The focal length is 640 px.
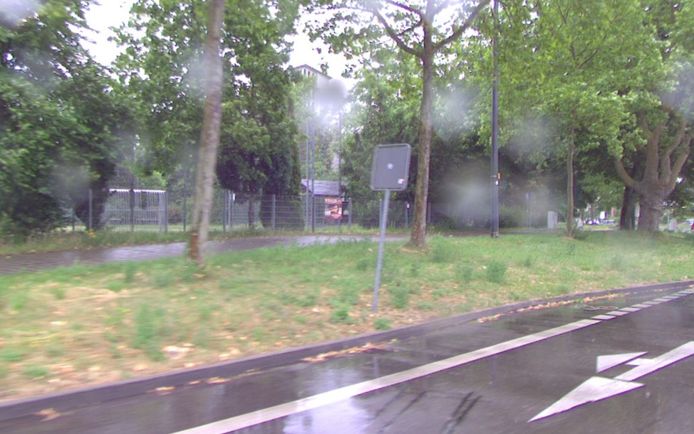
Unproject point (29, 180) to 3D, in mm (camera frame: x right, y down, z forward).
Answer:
(-7879, -886, 15020)

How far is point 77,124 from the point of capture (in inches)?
619

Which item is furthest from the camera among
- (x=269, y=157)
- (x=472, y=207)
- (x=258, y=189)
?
(x=472, y=207)

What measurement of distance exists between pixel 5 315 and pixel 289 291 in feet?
14.4

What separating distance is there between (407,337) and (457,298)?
2590mm

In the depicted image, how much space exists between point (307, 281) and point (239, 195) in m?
14.8

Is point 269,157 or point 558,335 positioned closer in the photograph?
point 558,335

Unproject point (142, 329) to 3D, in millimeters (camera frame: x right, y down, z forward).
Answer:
(-2239, 1194, 6759)

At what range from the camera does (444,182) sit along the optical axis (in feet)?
114

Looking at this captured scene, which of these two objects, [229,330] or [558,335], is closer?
[229,330]

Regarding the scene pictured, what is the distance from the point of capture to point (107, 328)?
6833mm

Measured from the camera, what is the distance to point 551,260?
17.8m

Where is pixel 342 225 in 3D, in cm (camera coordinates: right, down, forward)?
(-24, 35, 2735)

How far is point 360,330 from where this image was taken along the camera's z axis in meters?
8.68

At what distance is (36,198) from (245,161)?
8234 millimetres

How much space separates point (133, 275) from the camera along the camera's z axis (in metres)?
9.59

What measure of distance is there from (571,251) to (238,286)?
14576 millimetres

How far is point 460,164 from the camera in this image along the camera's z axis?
36.9 m

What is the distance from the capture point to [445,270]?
45.8 feet

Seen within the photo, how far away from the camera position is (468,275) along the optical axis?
13395 mm

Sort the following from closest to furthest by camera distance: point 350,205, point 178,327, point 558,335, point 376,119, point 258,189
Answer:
1. point 178,327
2. point 558,335
3. point 258,189
4. point 350,205
5. point 376,119

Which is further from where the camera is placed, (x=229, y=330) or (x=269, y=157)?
(x=269, y=157)

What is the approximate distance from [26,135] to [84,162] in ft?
5.20
